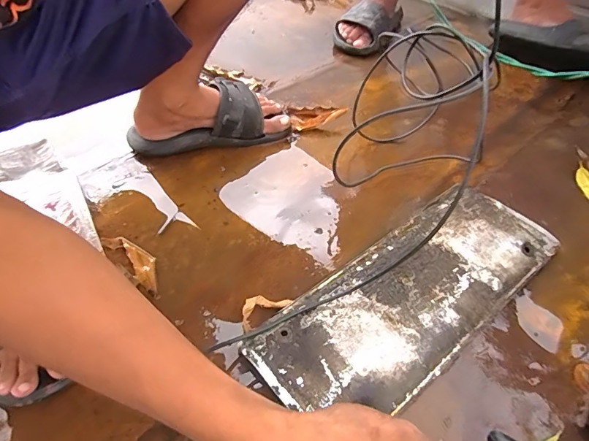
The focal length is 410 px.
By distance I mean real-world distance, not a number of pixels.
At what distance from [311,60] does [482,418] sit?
2.641 ft

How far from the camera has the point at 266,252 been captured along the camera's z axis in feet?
1.723

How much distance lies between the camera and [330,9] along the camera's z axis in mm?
1078

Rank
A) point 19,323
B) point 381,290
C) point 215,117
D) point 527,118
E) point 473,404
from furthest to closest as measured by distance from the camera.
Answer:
point 527,118
point 215,117
point 381,290
point 473,404
point 19,323

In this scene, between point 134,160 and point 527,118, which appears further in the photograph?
point 527,118

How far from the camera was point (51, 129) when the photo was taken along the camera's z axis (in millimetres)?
627

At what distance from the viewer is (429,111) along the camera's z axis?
712 millimetres

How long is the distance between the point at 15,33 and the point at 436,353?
503 mm

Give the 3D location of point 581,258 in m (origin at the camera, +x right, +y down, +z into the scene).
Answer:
(0.362, 0.048, 0.514)

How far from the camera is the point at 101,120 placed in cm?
65.6

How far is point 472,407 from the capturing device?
0.389 meters

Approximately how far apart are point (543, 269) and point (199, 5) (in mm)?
510

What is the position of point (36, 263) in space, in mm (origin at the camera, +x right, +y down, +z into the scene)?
(-153, 25, 242)

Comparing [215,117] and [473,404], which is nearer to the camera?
[473,404]

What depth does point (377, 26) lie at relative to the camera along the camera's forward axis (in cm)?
88.1

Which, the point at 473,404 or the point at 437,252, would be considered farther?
the point at 437,252

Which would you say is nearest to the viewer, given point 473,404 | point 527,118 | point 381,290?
point 473,404

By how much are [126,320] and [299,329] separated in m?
0.231

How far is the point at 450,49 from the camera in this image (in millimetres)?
673

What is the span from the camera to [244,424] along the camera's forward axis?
8.54 inches

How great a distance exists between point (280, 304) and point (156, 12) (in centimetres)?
34.1

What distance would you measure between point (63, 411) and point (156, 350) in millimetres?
227

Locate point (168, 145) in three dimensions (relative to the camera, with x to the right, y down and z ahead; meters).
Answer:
(-0.200, -0.119, 0.646)
